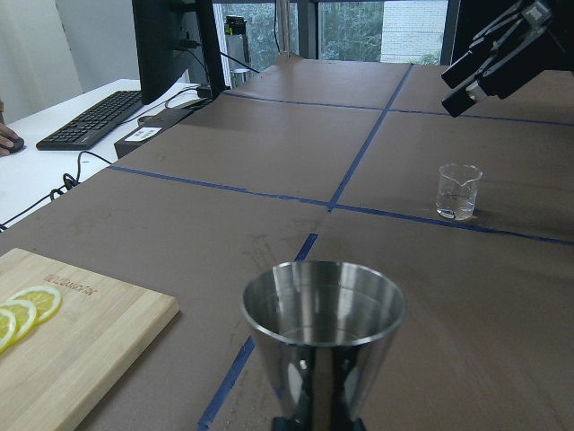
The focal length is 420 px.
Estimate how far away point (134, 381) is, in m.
0.353
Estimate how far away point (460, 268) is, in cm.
45.1
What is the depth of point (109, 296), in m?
0.417
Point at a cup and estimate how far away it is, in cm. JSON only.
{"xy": [459, 202], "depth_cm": 52.2}
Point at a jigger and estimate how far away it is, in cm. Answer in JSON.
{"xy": [324, 319], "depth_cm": 18.9}
